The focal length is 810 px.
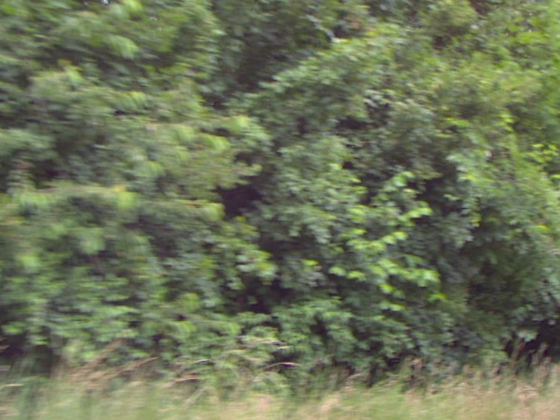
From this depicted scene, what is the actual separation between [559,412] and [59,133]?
5535 millimetres

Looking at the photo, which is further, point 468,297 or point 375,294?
point 468,297

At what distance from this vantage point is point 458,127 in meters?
8.73

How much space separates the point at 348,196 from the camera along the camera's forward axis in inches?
311

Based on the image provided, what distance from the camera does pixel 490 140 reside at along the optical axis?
31.5 ft

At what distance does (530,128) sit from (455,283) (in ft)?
6.70

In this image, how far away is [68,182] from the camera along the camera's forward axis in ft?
18.0

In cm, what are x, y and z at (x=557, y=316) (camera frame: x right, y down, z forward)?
(334, 129, 1067)

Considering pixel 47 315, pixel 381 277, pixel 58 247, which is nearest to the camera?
pixel 47 315

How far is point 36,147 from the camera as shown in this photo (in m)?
5.83

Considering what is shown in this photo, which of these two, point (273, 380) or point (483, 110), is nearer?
point (273, 380)

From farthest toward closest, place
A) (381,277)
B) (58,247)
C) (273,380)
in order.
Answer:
(381,277)
(273,380)
(58,247)

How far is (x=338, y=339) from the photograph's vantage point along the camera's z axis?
337 inches

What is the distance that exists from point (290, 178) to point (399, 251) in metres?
1.70

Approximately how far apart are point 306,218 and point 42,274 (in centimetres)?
273

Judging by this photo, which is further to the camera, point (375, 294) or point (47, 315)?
point (375, 294)

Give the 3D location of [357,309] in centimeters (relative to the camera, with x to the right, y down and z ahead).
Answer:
(76, 97, 843)

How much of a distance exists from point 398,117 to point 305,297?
196 cm

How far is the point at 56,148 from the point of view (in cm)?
629

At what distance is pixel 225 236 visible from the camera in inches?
274

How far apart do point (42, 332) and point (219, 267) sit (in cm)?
176

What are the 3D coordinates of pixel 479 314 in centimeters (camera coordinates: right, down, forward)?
(226, 119, 988)

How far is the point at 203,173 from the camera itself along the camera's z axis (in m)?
6.66
